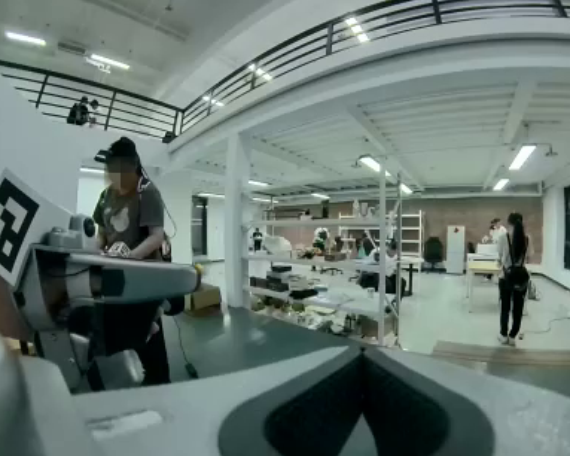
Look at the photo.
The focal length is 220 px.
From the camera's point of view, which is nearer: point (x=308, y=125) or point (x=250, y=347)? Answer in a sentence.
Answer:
I'd say point (x=250, y=347).
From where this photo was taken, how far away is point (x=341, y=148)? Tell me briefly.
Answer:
3.96m or so.
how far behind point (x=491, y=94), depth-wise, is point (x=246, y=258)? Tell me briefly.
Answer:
1.51m behind.
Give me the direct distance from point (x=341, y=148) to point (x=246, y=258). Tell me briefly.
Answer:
Around 2.56m, point to point.
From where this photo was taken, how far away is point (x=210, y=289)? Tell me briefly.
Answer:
Close to 3.02m.
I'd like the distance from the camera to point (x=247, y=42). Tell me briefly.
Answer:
Depth: 3.21m.
